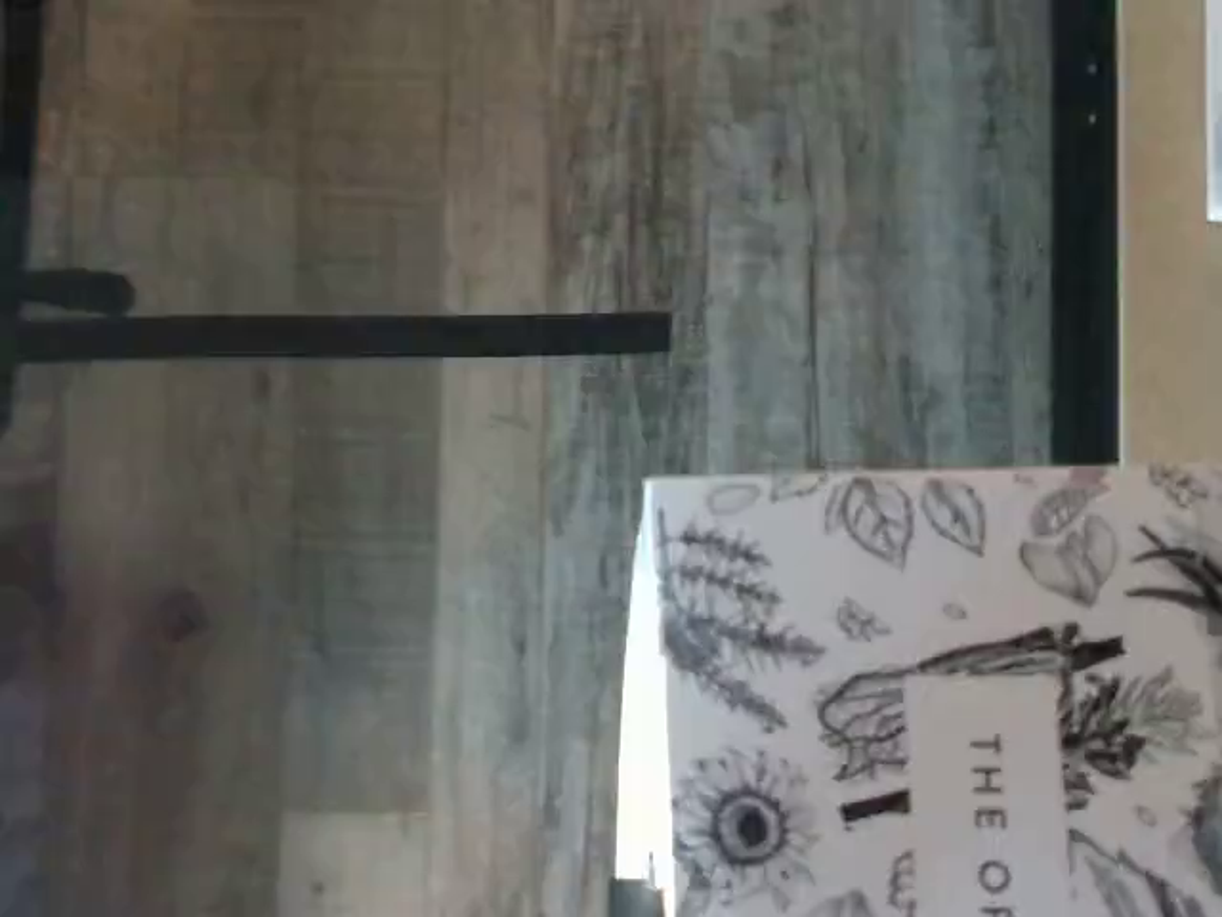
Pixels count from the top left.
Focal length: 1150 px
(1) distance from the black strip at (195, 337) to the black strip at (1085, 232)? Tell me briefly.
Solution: Around 387 mm.
